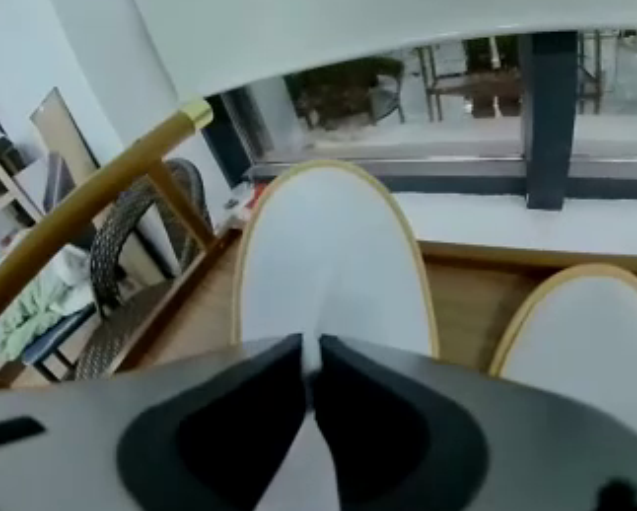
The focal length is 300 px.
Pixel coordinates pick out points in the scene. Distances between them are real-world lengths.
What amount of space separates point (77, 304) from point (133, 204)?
0.333 metres

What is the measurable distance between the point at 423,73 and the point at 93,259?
1.071 meters

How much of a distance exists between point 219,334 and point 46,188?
110.2cm

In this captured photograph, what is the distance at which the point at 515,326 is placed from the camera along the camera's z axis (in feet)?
0.516

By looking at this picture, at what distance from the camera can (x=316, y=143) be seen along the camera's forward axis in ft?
3.415

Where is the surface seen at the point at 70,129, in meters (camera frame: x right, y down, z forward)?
(-0.901, -0.412, 0.810)

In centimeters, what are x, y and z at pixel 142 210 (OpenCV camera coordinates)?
(-48.1, -10.9, 73.7)

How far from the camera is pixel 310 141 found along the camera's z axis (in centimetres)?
107.2

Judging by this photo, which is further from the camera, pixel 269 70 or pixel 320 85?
pixel 320 85

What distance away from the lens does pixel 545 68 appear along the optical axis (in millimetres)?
354

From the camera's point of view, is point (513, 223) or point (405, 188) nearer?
point (513, 223)

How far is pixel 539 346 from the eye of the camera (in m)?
0.148

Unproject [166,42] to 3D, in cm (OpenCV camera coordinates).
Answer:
(-40.6, -54.5, 59.8)

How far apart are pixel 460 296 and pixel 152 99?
882mm

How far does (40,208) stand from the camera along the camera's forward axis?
1306 mm

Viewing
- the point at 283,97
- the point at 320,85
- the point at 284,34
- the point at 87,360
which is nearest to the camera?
the point at 284,34

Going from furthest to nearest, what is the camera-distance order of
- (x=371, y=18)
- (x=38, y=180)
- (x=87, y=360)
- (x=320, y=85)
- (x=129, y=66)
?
(x=38, y=180) → (x=320, y=85) → (x=87, y=360) → (x=129, y=66) → (x=371, y=18)

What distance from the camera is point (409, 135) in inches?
33.30

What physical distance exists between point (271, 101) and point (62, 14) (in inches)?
29.32

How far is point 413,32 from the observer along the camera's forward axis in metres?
0.377

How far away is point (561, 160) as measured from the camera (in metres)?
0.452

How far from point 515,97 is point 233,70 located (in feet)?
2.356

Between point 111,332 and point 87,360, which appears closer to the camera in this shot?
point 87,360
